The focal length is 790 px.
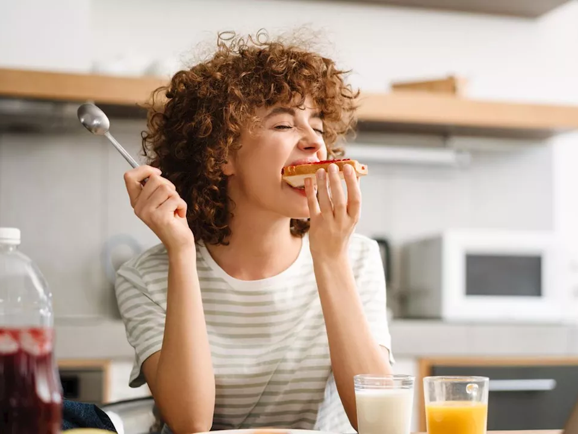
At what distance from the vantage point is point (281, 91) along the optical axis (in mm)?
1579

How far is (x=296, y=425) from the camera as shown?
1.52m

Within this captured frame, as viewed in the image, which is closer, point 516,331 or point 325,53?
point 325,53

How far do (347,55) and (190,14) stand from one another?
772mm

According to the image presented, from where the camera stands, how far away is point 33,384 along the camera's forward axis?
0.67 metres

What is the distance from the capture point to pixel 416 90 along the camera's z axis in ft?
11.5

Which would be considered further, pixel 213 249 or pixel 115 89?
pixel 115 89

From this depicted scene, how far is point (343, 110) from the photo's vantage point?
178cm

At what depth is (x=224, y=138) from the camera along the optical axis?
1.61 metres

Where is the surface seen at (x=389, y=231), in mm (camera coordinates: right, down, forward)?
(480, 71, 3756)

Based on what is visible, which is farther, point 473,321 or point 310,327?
point 473,321

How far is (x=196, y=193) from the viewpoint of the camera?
5.50ft

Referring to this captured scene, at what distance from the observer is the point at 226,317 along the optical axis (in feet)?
5.07

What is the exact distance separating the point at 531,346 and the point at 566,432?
8.22ft

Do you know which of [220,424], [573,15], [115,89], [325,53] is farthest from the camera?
[573,15]

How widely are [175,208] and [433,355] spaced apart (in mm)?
2033

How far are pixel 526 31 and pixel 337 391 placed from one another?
3033 millimetres

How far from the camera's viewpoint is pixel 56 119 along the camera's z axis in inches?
127

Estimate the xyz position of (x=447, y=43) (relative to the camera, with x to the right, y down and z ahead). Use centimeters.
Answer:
(79, -87, 393)

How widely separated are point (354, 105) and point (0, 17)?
1959mm

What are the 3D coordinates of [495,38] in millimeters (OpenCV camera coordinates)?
(1057, -912, 3991)

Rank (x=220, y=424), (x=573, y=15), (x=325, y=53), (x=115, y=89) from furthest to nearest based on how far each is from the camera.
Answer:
(x=573, y=15), (x=115, y=89), (x=325, y=53), (x=220, y=424)

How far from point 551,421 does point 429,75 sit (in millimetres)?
1746
